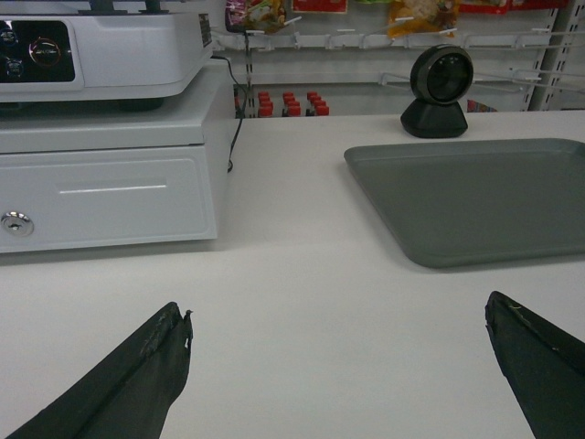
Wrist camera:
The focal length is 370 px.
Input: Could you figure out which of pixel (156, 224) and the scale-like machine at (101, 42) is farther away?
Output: It would be pixel (156, 224).
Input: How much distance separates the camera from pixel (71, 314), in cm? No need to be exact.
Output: Its depth is about 26 centimeters.
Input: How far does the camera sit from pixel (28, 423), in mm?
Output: Somewhere near 62 millimeters.
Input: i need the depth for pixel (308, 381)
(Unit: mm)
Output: I'd say 210 millimeters.
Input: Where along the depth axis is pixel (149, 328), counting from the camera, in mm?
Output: 84 millimeters or so.
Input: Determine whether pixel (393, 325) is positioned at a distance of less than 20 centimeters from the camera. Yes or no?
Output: No
